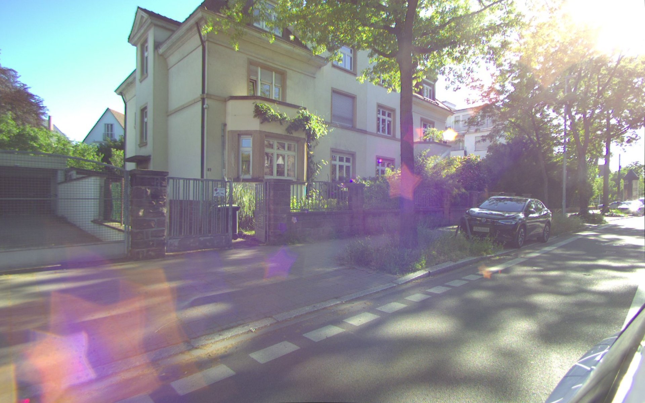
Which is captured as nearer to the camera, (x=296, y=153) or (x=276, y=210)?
(x=276, y=210)

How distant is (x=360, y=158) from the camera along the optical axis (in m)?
19.5

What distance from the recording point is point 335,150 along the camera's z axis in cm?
1821

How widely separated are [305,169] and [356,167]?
4790 millimetres

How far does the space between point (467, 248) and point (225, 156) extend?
8892 millimetres

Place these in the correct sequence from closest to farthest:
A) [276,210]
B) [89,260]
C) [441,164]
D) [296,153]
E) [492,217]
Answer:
[89,260]
[276,210]
[492,217]
[296,153]
[441,164]

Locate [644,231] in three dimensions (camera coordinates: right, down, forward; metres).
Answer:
(15.29, 1.53, 15.61)

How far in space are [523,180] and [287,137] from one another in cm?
2129

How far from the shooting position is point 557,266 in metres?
7.68

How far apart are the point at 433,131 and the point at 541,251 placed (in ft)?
55.9

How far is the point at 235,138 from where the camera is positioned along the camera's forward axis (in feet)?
43.8

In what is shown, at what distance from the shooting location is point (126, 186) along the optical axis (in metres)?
6.86

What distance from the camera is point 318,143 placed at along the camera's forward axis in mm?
17225

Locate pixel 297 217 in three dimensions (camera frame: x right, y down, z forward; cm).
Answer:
(-62, 55, 976)

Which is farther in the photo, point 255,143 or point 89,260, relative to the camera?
point 255,143

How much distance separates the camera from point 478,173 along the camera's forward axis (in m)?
23.9

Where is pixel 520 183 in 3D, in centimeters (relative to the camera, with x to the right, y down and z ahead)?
(1597, -104, 2635)

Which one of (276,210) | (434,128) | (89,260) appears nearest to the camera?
(89,260)

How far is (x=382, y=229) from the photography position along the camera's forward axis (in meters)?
12.5

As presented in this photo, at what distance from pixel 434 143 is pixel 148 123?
17641 mm

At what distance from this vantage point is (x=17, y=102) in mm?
35421

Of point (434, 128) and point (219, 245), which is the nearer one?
point (219, 245)

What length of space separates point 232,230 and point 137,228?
7.39 ft
